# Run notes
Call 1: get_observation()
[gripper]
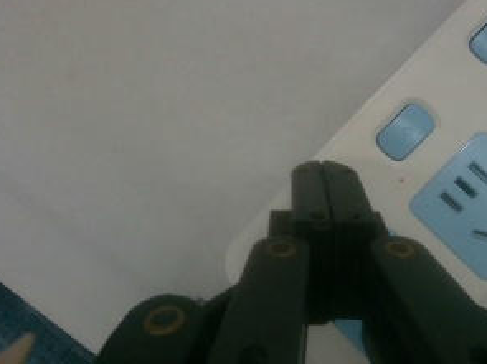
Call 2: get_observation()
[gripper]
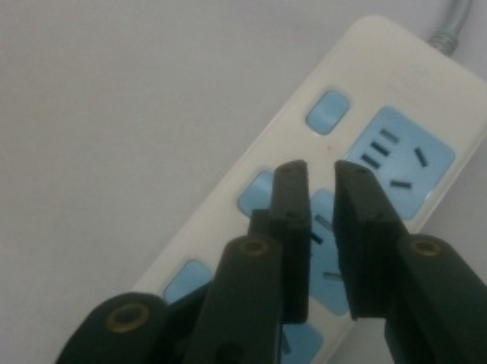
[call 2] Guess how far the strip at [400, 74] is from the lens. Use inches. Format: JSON {"estimate_in": 6}
